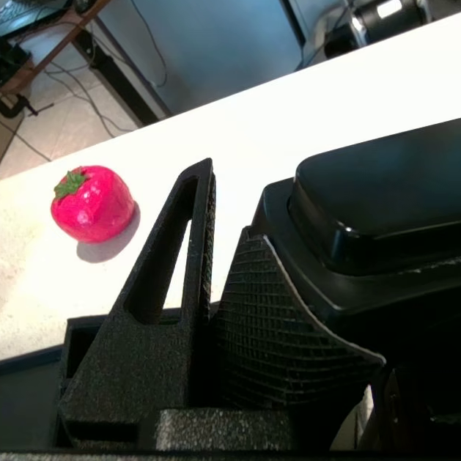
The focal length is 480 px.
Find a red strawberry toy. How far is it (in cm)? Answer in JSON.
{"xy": [91, 205], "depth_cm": 44.8}
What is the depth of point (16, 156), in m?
2.75
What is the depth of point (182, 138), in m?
0.52
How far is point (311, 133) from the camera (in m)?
0.44
